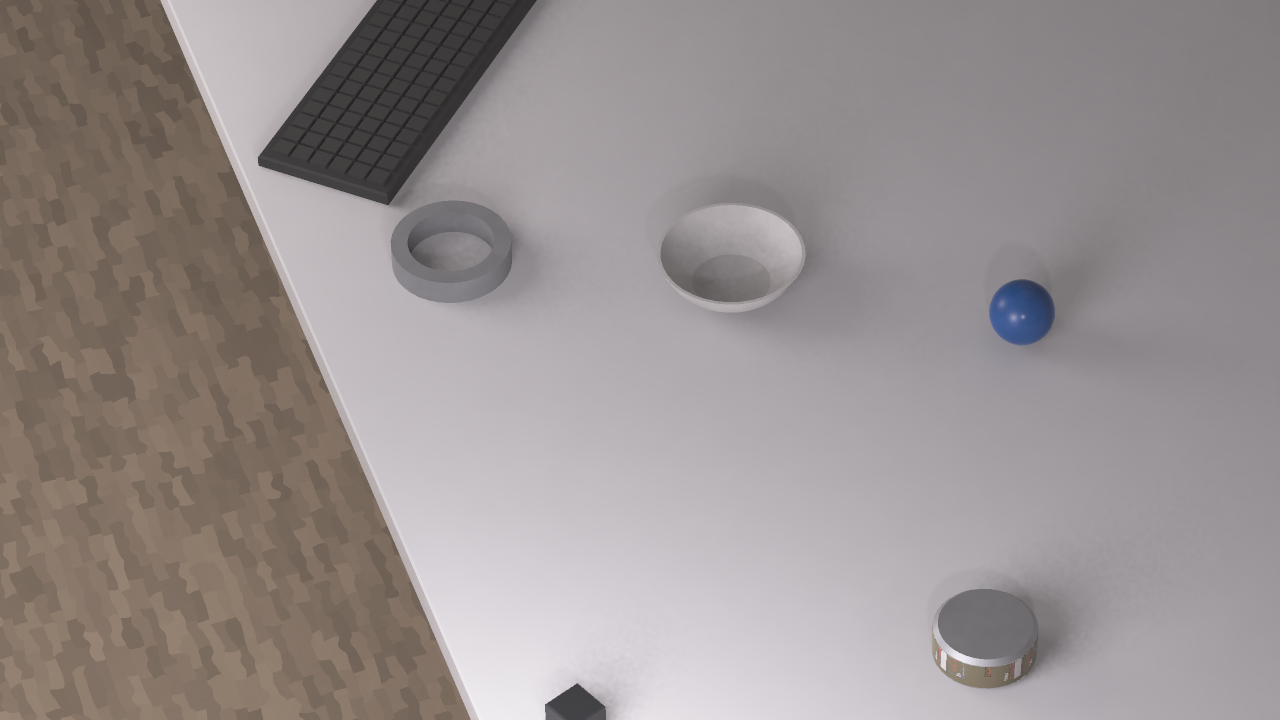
[request] Compared with the spot at (296, 345), is the can at (984, 638) closer to the camera?
A: No B: Yes
[reply] B
[request] Estimate, in the real 3D scene, the distance from the spot at (1000, 334) to the bowl at (731, 256).
A: 78 centimeters B: 45 centimeters C: 136 centimeters D: 26 centimeters
[reply] D
[request] Work out how far the bowl at (731, 256) is from the camera's viewpoint.
A: 698 centimeters B: 444 centimeters C: 282 centimeters
[reply] B
[request] From the camera, how far is the ball at (1022, 312)?
A: 432 centimeters B: 160 centimeters C: 97 centimeters D: 263 centimeters
[reply] A
